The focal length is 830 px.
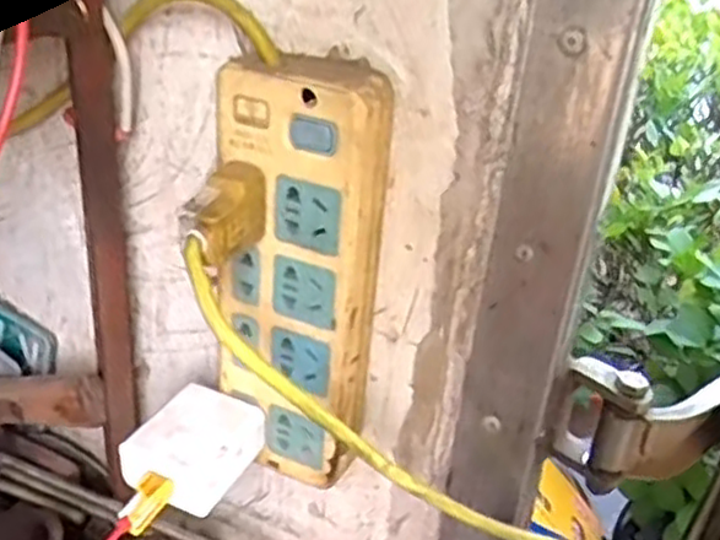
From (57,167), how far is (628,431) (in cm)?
36.5

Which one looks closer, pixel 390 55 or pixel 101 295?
pixel 390 55

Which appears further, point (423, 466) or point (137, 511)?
point (423, 466)

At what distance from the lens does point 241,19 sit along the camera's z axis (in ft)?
1.222

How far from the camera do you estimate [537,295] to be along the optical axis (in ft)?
1.289

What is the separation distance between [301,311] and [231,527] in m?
0.229

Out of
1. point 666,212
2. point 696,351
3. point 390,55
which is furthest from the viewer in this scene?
point 666,212

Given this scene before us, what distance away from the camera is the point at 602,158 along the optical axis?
0.360 m

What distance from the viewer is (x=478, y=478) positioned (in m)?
0.455

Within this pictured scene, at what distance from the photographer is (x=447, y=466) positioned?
45.8 cm

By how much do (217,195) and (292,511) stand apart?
25.2 centimetres

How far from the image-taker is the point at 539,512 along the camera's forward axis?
0.768 metres

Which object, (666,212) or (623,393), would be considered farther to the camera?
(666,212)

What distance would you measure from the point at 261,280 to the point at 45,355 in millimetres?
230

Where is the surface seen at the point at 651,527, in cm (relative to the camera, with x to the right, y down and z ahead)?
(29.0, 25.6, 82.9)

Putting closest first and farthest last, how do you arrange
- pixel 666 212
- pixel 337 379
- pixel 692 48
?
1. pixel 337 379
2. pixel 666 212
3. pixel 692 48

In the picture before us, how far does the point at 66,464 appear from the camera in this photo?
56.3 cm

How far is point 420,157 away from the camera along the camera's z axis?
0.387 meters

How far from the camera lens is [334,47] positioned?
0.381 metres

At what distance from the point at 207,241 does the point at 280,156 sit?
0.053 m

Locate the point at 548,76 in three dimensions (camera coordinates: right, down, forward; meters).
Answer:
(0.079, -0.081, 0.347)

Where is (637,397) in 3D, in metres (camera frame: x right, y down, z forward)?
(0.152, 0.070, 0.458)
